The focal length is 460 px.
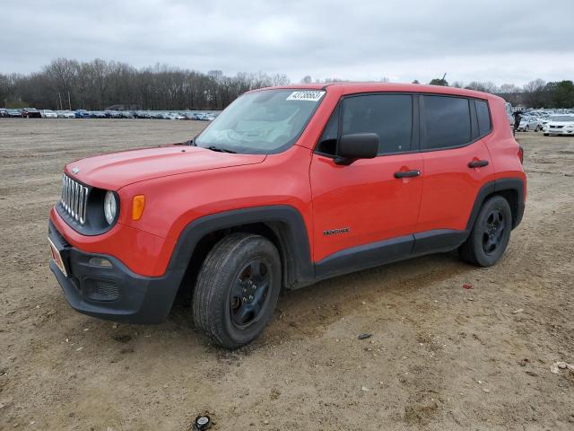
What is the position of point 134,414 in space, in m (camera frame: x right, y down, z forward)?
(-0.86, 1.12, 2.58)

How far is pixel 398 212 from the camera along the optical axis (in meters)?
3.92

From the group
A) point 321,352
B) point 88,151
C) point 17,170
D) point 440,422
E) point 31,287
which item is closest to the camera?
point 440,422

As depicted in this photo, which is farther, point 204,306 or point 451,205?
point 451,205

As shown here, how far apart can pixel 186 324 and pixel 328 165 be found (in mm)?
1657

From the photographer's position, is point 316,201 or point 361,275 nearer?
point 316,201

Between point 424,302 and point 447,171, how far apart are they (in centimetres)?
122

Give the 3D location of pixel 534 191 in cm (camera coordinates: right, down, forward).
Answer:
(529, -51, 973)

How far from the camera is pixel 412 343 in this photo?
3387 millimetres

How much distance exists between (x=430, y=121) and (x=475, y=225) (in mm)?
1301

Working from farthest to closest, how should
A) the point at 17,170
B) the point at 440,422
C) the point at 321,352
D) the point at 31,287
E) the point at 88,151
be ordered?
1. the point at 88,151
2. the point at 17,170
3. the point at 31,287
4. the point at 321,352
5. the point at 440,422

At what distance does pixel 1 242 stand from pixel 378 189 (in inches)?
180

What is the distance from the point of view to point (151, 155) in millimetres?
3424

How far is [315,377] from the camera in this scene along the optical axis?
116 inches

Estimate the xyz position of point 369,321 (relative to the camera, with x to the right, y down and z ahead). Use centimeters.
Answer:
(67, 86, 370)

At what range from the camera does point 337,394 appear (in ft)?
9.09

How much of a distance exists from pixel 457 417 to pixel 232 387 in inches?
52.5

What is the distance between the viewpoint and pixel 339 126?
3.56 m

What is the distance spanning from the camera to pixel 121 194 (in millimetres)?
2686

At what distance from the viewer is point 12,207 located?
7316 millimetres

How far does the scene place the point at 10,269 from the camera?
461 cm

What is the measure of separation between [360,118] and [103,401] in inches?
108

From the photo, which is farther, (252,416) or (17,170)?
(17,170)
